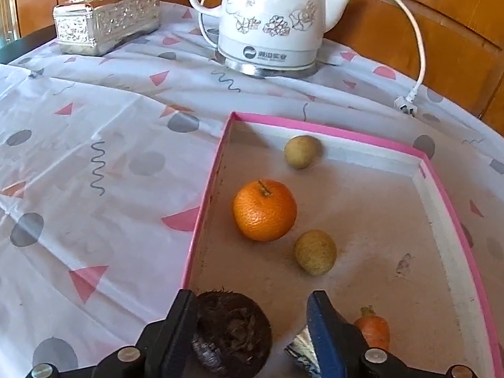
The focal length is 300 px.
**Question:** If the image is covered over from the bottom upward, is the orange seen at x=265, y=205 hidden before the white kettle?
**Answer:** yes

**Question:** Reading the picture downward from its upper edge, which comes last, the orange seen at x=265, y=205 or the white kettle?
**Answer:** the orange

